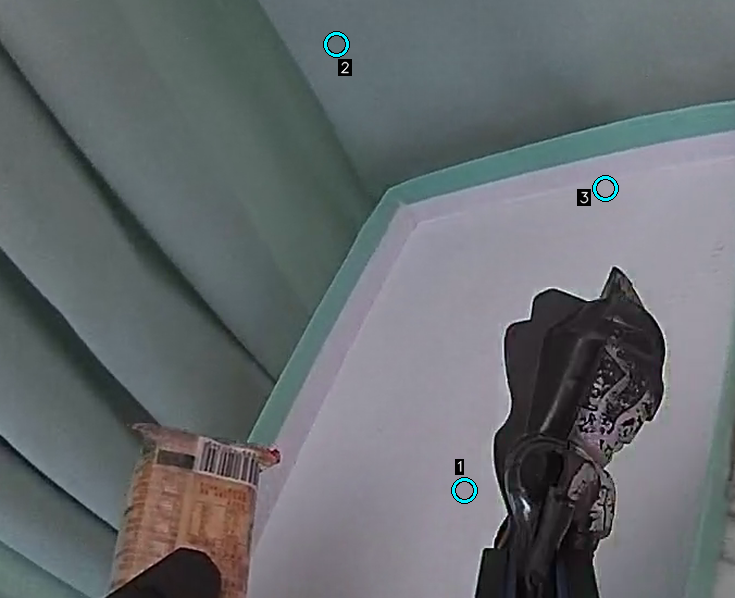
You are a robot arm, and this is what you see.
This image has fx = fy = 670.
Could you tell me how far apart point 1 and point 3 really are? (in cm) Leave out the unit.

17.6

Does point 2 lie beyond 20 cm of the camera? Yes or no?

Yes.

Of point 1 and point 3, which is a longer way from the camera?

point 3

